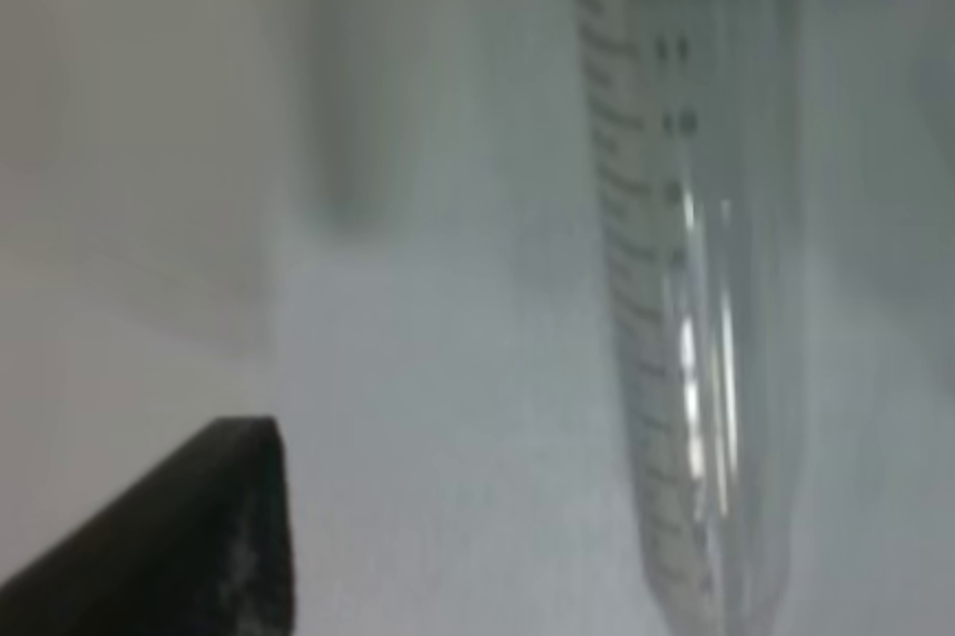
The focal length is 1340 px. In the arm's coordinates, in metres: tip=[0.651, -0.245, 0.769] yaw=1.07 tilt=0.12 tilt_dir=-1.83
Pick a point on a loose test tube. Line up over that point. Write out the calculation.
Loose test tube: pixel (672, 256)
Where the gripper would land: (682, 384)
Offset right in the image ≈ -0.001 m
Offset up in the image ≈ 0.015 m
Image right, in the arm's axes = (cos(yaw), sin(yaw)) = (cos(1.07), sin(1.07)) = (0.480, 0.877)
Image up, in the arm's axes = (-sin(yaw), cos(yaw)) = (-0.877, 0.480)
Move = offset right × image right + offset up × image up = -0.001 × (0.480, 0.877) + 0.015 × (-0.877, 0.480) = (-0.014, 0.006) m
Target = tip + move = (0.651, -0.245) + (-0.014, 0.006) = (0.637, -0.239) m
Length of the move = √((-0.014)² + 0.006²) = 0.015 m
Lined up before moving (within 0.02 m)? 0.015 < 0.02, so yes
